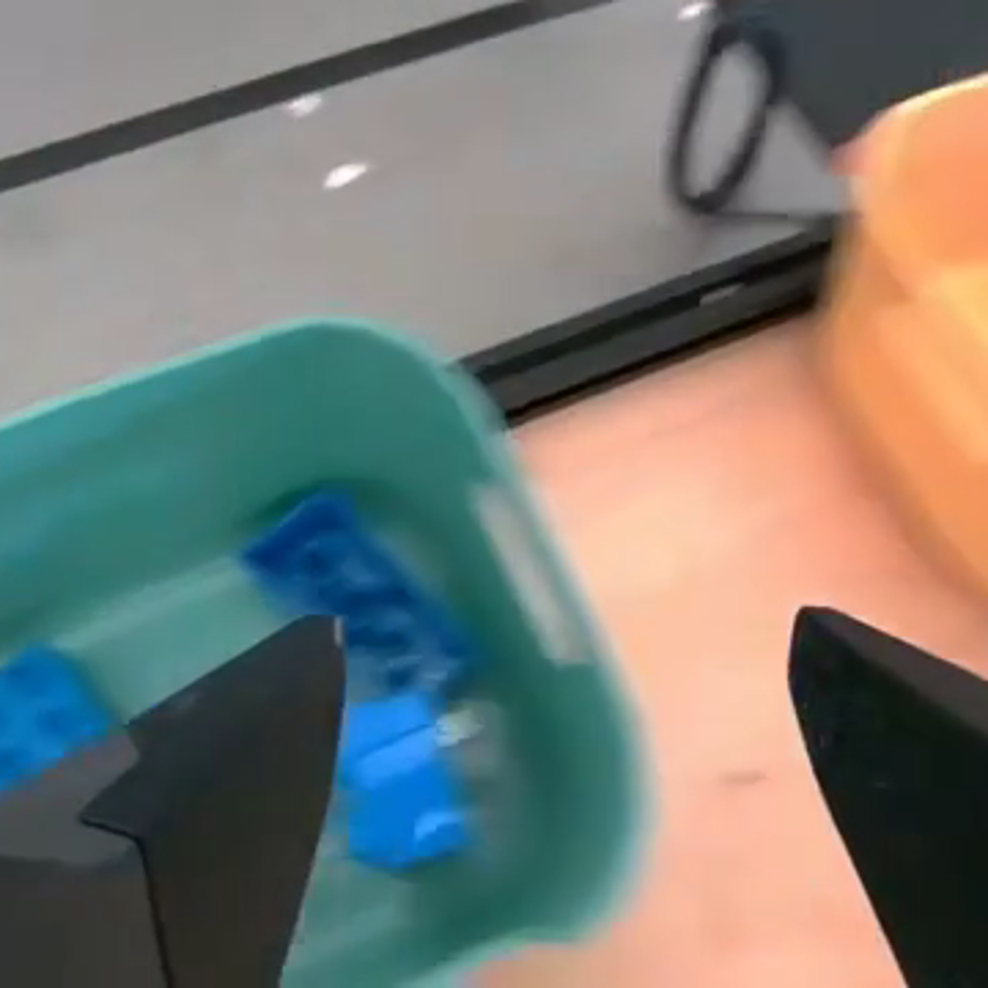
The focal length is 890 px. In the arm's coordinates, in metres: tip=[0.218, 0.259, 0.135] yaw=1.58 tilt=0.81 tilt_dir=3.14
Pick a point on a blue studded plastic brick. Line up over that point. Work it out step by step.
Blue studded plastic brick: at (325, 566)
Where the gripper would land: (521, 806)
Gap right in the picture ≈ -0.054 m
Gap up in the picture ≈ 0.064 m
Picture right, in the arm's axes = (cos(yaw), sin(yaw)) = (cos(1.58), sin(1.58)) = (-0.009, 1.000)
Picture up, in the arm's axes = (-sin(yaw), cos(yaw)) = (-1.000, -0.009)
Move = gap right × picture right + gap up × picture up = -0.054 × (-0.009, 1.000) + 0.064 × (-1.000, -0.009) = (-0.064, -0.055) m
Goal = tip + move = (0.218, 0.259) + (-0.064, -0.055) = (0.154, 0.204) m
Distance to move = √((-0.064)² + (-0.055)²) = 0.084 m
Lined up to begin with (within 0.02 m)? 0.084 ≥ 0.02, so no
